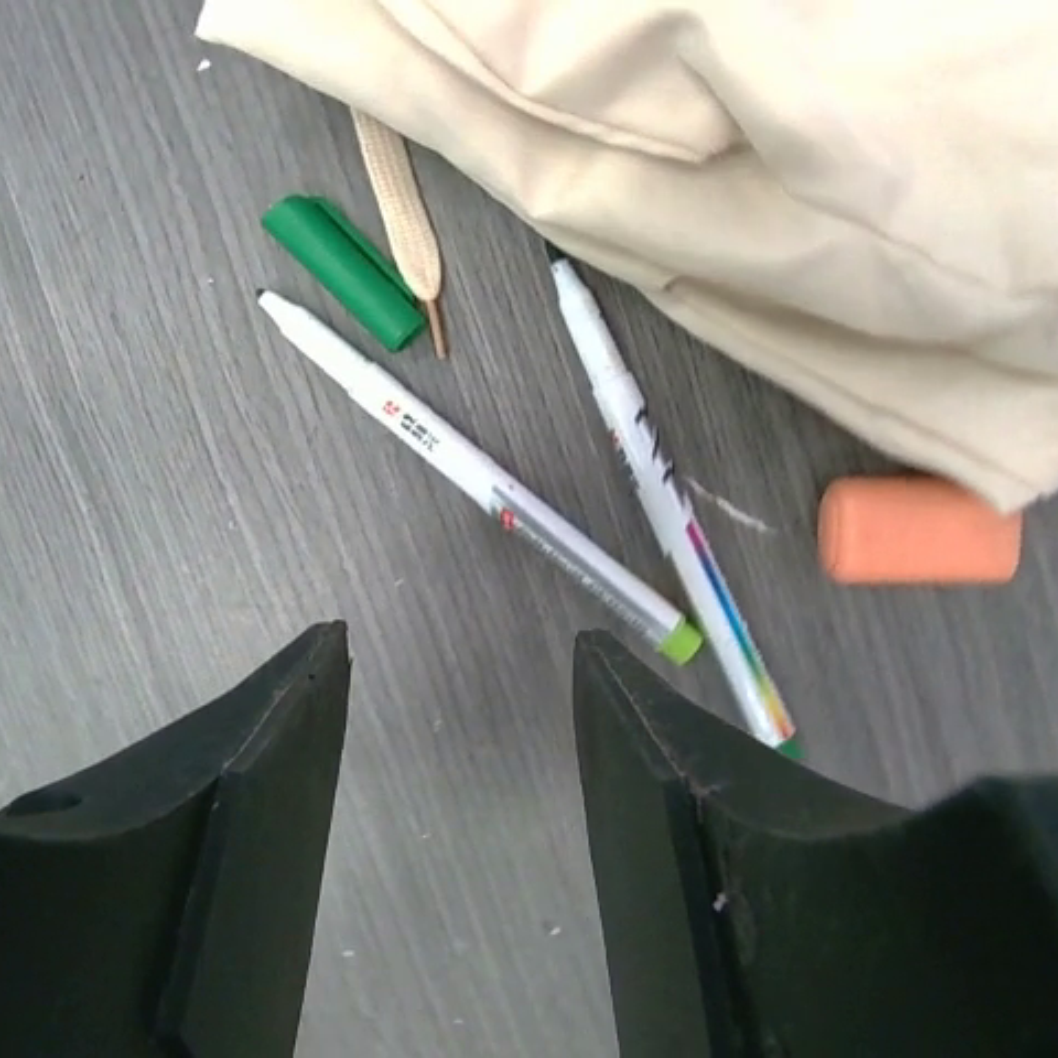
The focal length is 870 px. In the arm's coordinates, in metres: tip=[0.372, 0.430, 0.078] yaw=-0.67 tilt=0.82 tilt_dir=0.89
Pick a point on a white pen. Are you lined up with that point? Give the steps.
White pen: pixel (373, 386)
Where the gripper would land, going straight down: (459, 599)
Offset right in the picture ≈ -0.019 m
Offset up in the picture ≈ 0.050 m
Picture right, in the arm's axes = (cos(yaw), sin(yaw)) = (cos(-0.67), sin(-0.67)) = (0.784, -0.621)
Picture up, in the arm's axes = (-sin(yaw), cos(yaw)) = (0.621, 0.784)
Move = offset right × picture right + offset up × picture up = -0.019 × (0.784, -0.621) + 0.050 × (0.621, 0.784) = (0.016, 0.051) m
Goal = tip + move = (0.372, 0.430) + (0.016, 0.051) = (0.388, 0.481) m
Distance to move = √(0.016² + 0.051²) = 0.053 m
Lined up (within 0.02 m)? 0.053 ≥ 0.02, so no
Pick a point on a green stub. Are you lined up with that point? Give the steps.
Green stub: pixel (314, 230)
Where the gripper would land, going straight down: (459, 599)
Offset right in the picture ≈ -0.032 m
Offset up in the picture ≈ 0.084 m
Picture right, in the arm's axes = (cos(yaw), sin(yaw)) = (cos(-0.67), sin(-0.67)) = (0.784, -0.621)
Picture up, in the arm's axes = (-sin(yaw), cos(yaw)) = (0.621, 0.784)
Move = offset right × picture right + offset up × picture up = -0.032 × (0.784, -0.621) + 0.084 × (0.621, 0.784) = (0.027, 0.086) m
Goal = tip + move = (0.372, 0.430) + (0.027, 0.086) = (0.399, 0.516) m
Distance to move = √(0.027² + 0.086²) = 0.090 m
Lined up (within 0.02 m)? 0.090 ≥ 0.02, so no
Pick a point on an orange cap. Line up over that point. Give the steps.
Orange cap: pixel (891, 530)
Where the gripper would land, going straight down: (459, 599)
Offset right in the picture ≈ 0.095 m
Offset up in the picture ≈ 0.018 m
Picture right, in the arm's axes = (cos(yaw), sin(yaw)) = (cos(-0.67), sin(-0.67)) = (0.784, -0.621)
Picture up, in the arm's axes = (-sin(yaw), cos(yaw)) = (0.621, 0.784)
Move = offset right × picture right + offset up × picture up = 0.095 × (0.784, -0.621) + 0.018 × (0.621, 0.784) = (0.086, -0.045) m
Goal = tip + move = (0.372, 0.430) + (0.086, -0.045) = (0.458, 0.385) m
Distance to move = √(0.086² + (-0.045)²) = 0.097 m
Already lined up (within 0.02 m)? 0.097 ≥ 0.02, so no
